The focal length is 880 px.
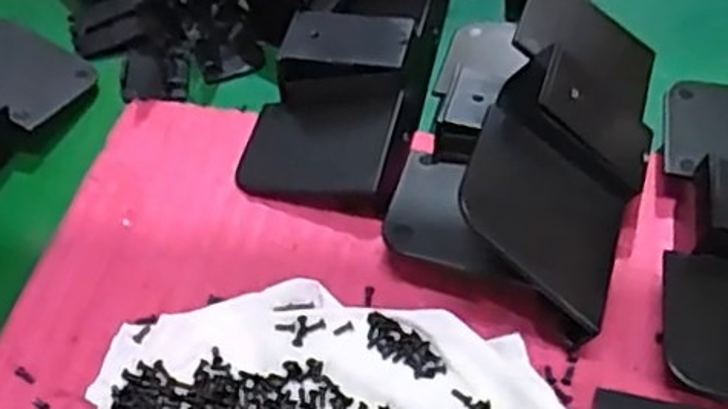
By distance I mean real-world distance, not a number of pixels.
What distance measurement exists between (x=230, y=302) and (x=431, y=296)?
8.1cm

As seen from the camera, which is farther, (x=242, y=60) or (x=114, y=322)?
(x=242, y=60)

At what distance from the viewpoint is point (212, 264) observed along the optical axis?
369 millimetres

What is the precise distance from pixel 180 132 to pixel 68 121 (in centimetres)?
6.2

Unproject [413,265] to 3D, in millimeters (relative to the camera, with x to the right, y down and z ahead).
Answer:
(20, 26, 361)

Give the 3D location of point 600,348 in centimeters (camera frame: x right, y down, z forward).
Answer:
(9.0, 5.5, 33.3)

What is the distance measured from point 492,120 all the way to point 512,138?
0.010 m

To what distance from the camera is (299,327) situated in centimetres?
34.1

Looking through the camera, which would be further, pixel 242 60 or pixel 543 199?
pixel 242 60

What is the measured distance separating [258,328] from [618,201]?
14.9cm

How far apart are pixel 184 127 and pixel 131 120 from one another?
0.027 m

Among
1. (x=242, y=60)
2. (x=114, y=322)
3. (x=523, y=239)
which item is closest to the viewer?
(x=523, y=239)

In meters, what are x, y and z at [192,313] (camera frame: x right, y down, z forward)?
(-0.069, 0.044, 0.351)

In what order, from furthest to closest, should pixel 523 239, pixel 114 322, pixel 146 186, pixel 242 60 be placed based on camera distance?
pixel 242 60
pixel 146 186
pixel 114 322
pixel 523 239

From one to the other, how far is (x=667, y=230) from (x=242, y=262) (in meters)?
0.178

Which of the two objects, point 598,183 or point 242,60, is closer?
point 598,183

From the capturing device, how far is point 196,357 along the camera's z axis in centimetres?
33.6

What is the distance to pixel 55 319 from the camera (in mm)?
358

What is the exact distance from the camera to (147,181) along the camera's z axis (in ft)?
1.324

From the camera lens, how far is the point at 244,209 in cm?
38.7

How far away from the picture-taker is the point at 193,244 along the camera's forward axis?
1.236ft

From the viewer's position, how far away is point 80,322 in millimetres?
355

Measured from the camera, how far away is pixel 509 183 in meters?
0.324
